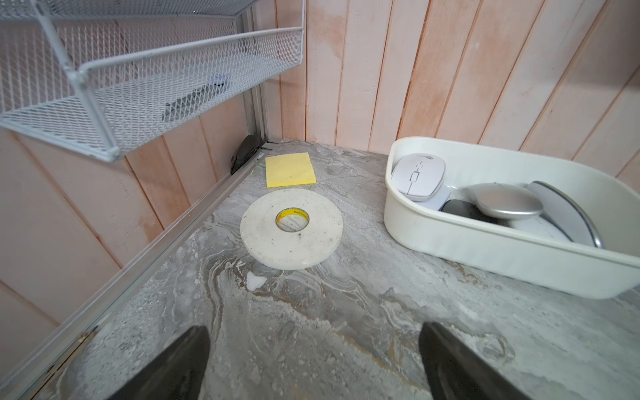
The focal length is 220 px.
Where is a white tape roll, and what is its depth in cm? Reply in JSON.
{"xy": [287, 247], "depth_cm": 24.2}
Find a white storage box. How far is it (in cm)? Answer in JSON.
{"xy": [552, 265], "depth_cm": 19.8}
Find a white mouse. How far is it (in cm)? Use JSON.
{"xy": [418, 171], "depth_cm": 28.1}
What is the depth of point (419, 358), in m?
0.175
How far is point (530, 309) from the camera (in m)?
0.208
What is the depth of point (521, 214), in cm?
22.9
